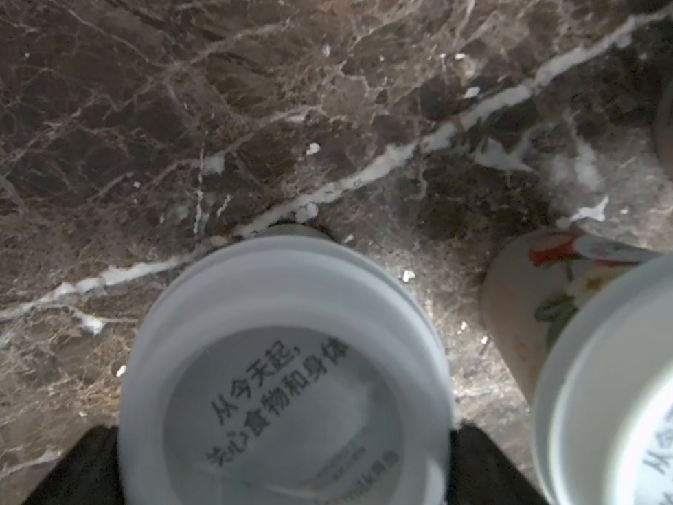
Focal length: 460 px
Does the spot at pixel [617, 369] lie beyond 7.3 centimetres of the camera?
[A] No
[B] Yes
B
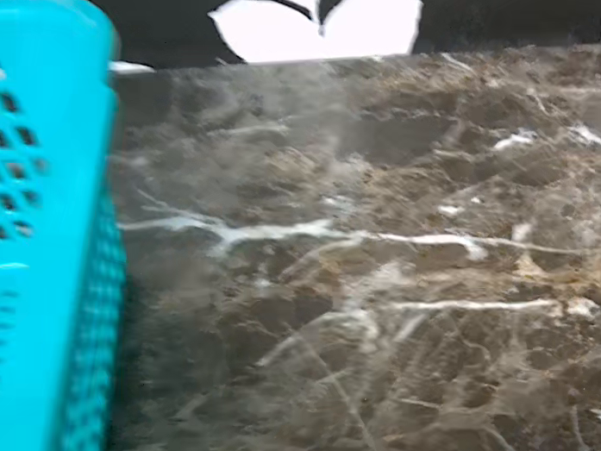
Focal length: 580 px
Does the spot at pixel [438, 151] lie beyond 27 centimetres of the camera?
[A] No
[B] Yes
B
